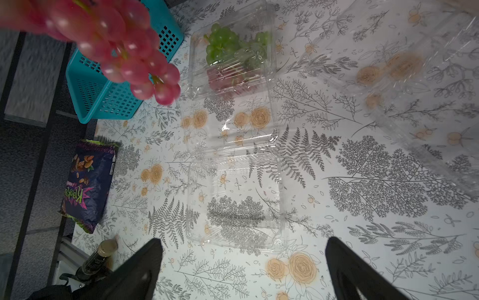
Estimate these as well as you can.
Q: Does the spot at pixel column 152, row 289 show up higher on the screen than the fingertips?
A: no
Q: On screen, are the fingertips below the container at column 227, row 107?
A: yes
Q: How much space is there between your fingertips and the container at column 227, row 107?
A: roughly 29.6 centimetres
